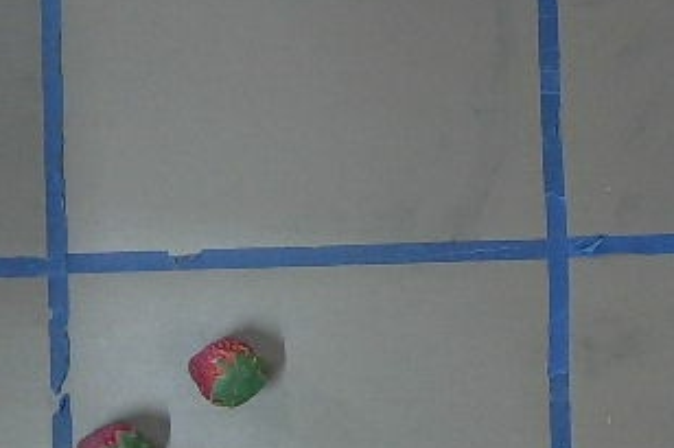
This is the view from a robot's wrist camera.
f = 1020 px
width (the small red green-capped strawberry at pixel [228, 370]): 29 mm
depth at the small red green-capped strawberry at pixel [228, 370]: 467 mm
